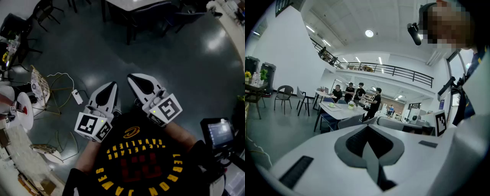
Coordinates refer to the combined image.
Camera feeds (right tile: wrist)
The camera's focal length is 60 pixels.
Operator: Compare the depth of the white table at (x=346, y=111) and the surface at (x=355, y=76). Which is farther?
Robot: The surface at (x=355, y=76).
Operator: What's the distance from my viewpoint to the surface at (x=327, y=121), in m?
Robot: 1.00 meters.
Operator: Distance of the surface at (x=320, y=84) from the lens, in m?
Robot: 5.03 meters.
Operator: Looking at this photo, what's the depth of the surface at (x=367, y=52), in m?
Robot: 4.38 meters.
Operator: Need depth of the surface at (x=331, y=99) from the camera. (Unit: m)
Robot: 1.38 meters.
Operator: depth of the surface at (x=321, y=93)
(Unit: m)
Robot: 1.74 meters.
